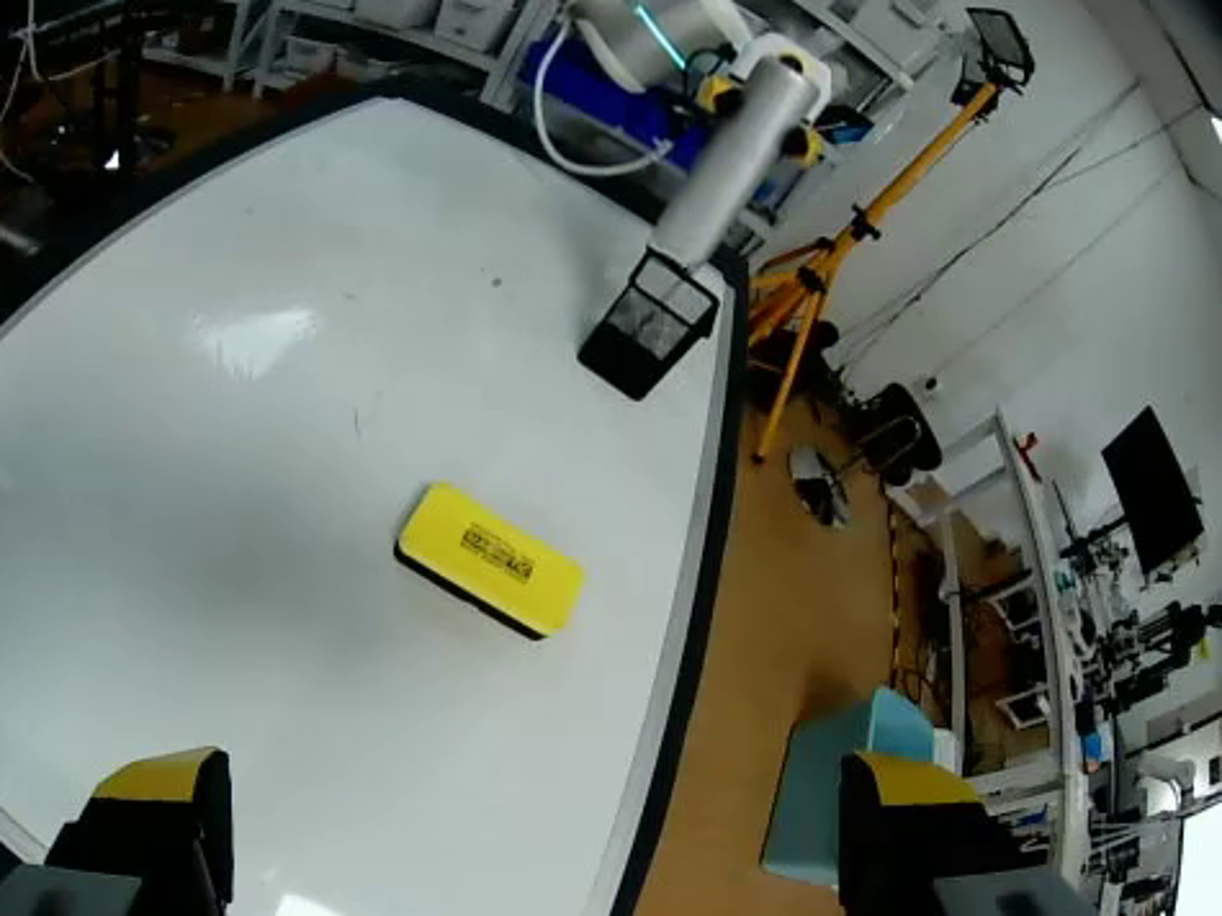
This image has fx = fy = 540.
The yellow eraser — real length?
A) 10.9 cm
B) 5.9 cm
A
